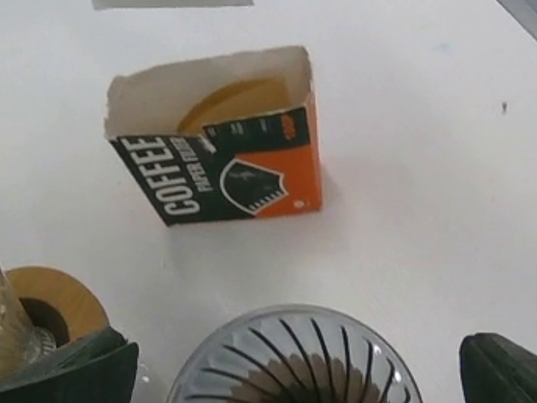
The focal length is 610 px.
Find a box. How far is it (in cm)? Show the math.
Position in the image: (250, 167)
Endpoints: (116, 150), (315, 128)
Apparent size = √((315 − 116)² + (150 − 128)²) = 200 px
Physical size ≈ 13.5 cm
Depth = focal length × physical size ÷ apparent size = 610 × 13.5 ÷ 200 = 41.2 cm
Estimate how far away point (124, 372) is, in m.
0.145
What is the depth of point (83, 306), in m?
0.338
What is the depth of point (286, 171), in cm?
45.3
